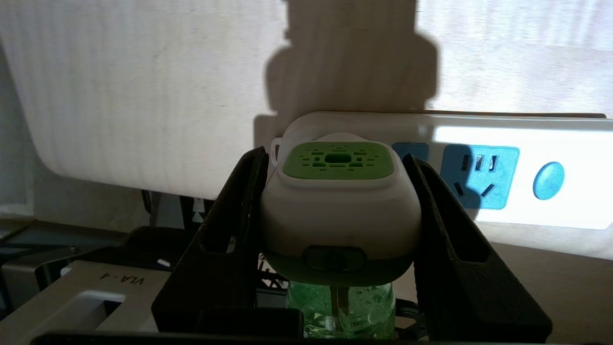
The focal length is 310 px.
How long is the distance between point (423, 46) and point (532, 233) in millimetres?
148

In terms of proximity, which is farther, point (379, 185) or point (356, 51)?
point (356, 51)

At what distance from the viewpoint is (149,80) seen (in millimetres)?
204

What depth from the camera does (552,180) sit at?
0.598ft

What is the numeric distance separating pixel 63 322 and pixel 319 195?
1.472 feet

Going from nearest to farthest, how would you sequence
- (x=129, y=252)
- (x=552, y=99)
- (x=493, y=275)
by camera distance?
(x=493, y=275), (x=552, y=99), (x=129, y=252)

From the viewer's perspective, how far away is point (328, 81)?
18.4cm

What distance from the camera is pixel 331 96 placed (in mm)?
187

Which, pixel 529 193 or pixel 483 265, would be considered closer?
pixel 483 265

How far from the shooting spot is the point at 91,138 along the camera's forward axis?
0.755 feet

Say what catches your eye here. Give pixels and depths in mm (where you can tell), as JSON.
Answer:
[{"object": "round blue button", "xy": [548, 180], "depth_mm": 182}, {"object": "strip", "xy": [550, 138], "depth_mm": 171}, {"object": "green bottle", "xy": [343, 307]}]

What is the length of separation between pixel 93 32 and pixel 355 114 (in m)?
0.171

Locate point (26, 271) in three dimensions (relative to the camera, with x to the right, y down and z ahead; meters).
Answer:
(-0.408, 0.144, 0.444)

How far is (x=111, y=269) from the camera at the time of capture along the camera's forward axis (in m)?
0.444

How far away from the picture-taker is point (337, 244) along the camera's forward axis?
78 mm

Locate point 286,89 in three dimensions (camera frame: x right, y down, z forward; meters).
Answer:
(-0.013, -0.052, 0.191)

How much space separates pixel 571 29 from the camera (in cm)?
15.2

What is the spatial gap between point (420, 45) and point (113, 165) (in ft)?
0.772
